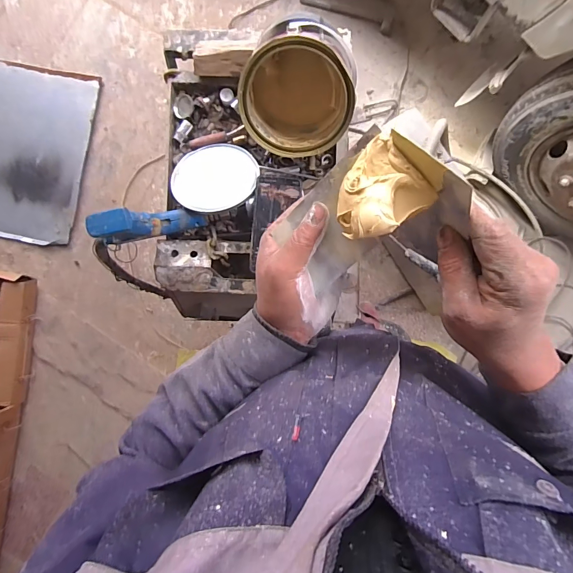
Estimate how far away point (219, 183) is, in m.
0.62
